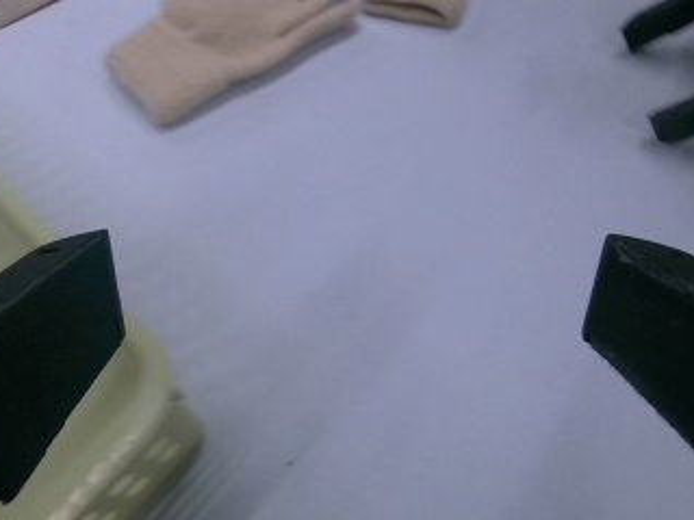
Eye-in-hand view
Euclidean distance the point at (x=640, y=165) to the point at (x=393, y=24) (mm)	190
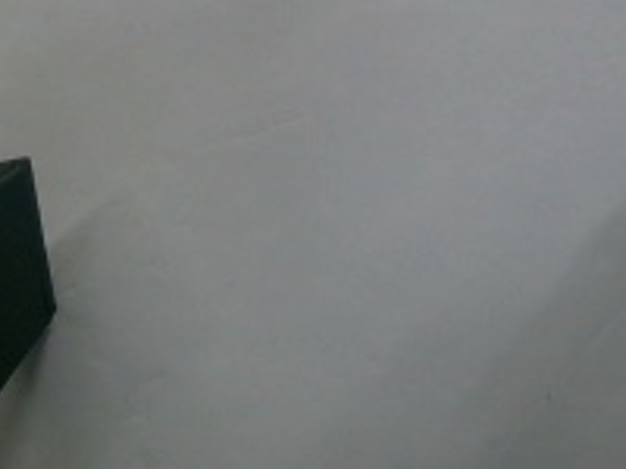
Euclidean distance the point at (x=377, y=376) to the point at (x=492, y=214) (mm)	30
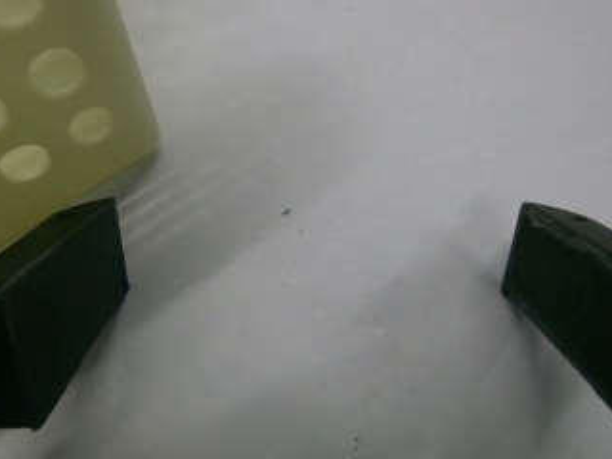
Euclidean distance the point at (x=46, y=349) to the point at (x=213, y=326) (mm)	35
